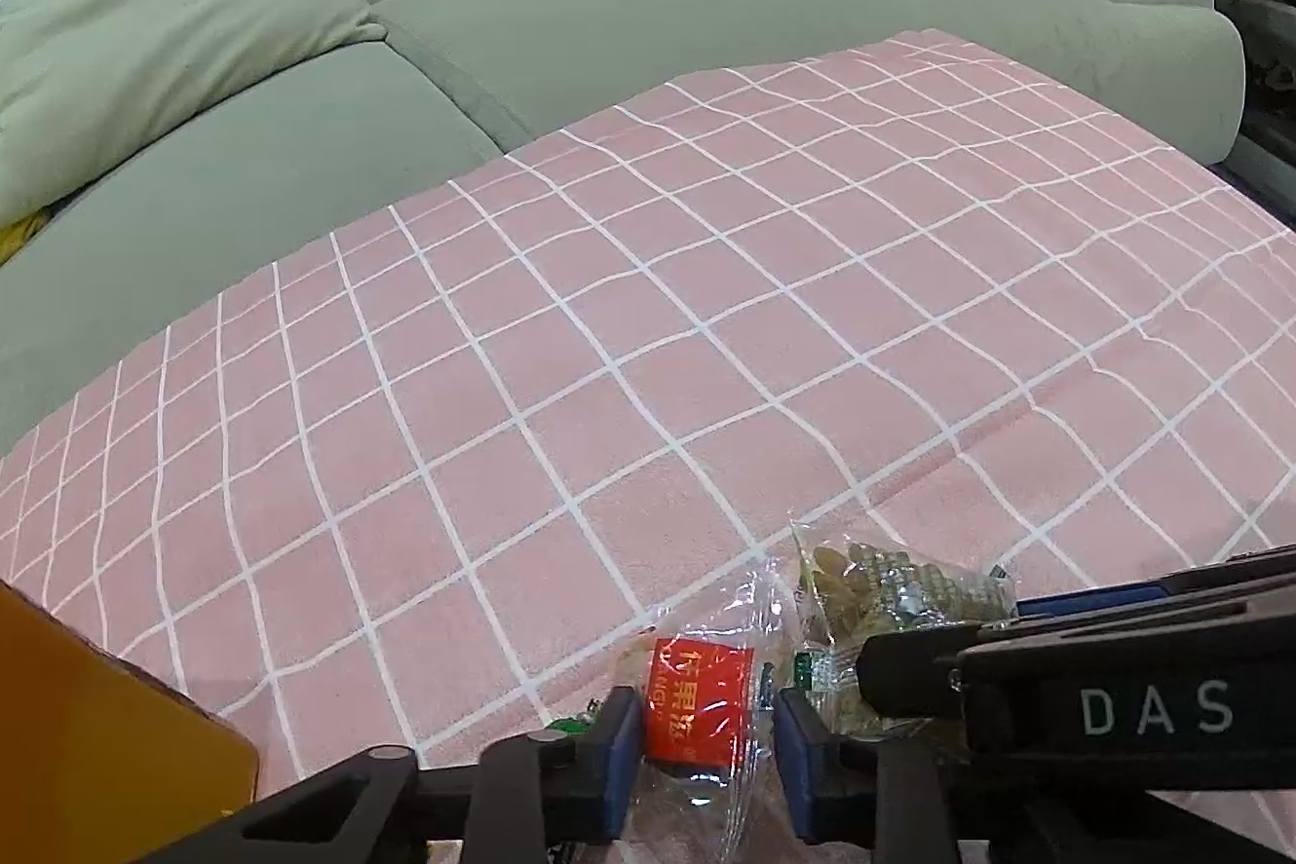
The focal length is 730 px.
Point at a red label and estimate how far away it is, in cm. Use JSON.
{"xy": [698, 682], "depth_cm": 14.7}
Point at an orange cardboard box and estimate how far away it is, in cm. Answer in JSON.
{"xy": [145, 770], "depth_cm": 13.2}
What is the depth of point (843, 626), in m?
0.17
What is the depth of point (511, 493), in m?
0.23
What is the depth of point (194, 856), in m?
0.06
